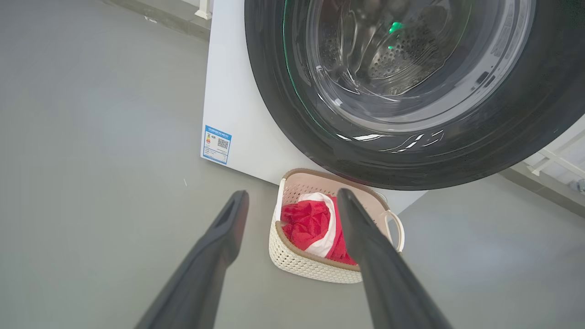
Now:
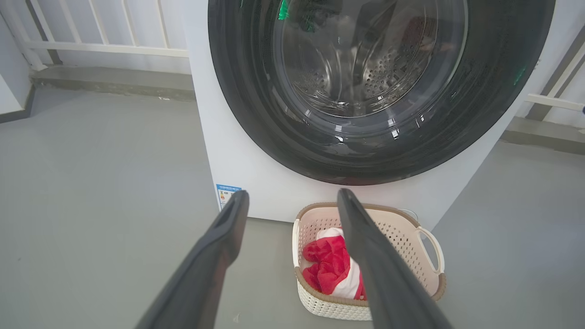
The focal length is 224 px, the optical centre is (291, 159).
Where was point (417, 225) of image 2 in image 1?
[386, 209]
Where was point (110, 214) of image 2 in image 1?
[75, 130]
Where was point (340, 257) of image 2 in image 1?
[318, 222]
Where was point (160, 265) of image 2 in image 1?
[128, 195]
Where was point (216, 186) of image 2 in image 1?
[205, 127]
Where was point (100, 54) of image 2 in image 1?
out of view
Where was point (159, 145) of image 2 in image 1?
[140, 71]
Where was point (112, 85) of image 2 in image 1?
out of view
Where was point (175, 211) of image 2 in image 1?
[151, 144]
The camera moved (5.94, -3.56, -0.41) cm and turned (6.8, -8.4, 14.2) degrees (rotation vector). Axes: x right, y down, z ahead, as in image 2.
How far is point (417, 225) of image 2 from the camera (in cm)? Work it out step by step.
Match in image 1: (386, 209)
Lens distortion: small
Corrected for the turn = (386, 209) rotated by (-6.8, 8.4, -14.2) degrees = (445, 211)
Parallax in x = 445 - 417 = 28 px
Pixels from centre = 445 - 291 = 154 px
Depth = (focal length × move right - pixels from centre × move ahead) / parallax = (224 × 5.94 - 154 × (-0.41)) / 28 = (1330.56 - (-63.14)) / 28 = 1393.7 / 28 = 49.8 cm
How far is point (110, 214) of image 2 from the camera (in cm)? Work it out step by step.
Match in image 1: (75, 130)
Lens distortion: too large to triangulate
Estimated depth ≈ 62.1 cm
